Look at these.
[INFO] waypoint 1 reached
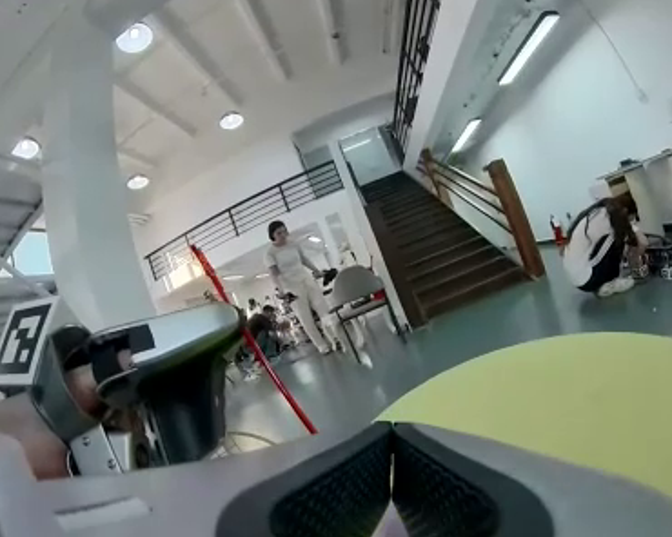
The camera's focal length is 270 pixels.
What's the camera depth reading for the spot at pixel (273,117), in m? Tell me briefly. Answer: 6.66 meters or so.
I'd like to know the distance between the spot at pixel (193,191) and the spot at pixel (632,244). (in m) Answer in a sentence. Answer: They're about 8.32 meters apart.
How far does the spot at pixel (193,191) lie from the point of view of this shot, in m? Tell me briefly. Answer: Looks like 7.00 meters.
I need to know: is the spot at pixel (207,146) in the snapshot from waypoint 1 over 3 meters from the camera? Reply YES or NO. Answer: YES
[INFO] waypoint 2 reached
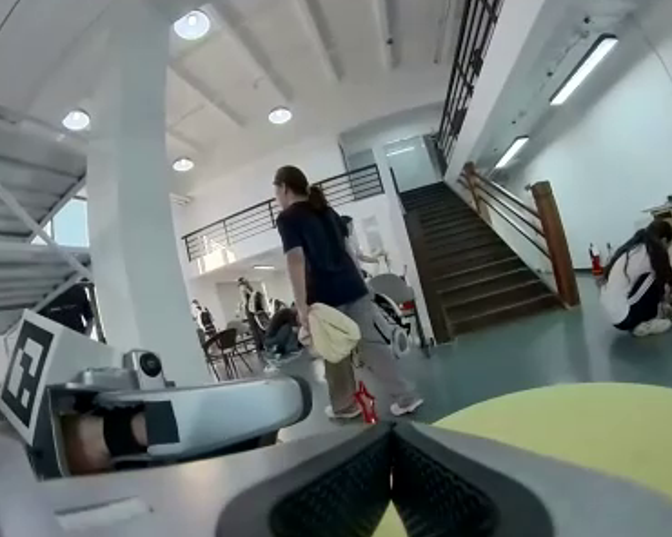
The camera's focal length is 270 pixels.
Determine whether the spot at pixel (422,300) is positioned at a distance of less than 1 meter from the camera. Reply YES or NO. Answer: NO
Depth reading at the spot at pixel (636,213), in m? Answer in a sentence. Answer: Its depth is about 1.84 meters.
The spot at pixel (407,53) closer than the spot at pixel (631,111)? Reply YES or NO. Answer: NO
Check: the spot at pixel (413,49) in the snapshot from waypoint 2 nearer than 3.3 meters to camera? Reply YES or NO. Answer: NO
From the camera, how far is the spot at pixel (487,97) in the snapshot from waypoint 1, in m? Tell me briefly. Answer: About 3.29 meters from the camera.
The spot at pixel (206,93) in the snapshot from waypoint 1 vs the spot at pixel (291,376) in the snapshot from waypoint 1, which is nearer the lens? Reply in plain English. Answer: Going with the spot at pixel (291,376) in the snapshot from waypoint 1.
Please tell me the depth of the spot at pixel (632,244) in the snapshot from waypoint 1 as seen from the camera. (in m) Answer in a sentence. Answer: It's about 1.05 meters away.
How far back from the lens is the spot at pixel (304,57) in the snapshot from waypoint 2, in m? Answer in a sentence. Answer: That's 5.72 meters.
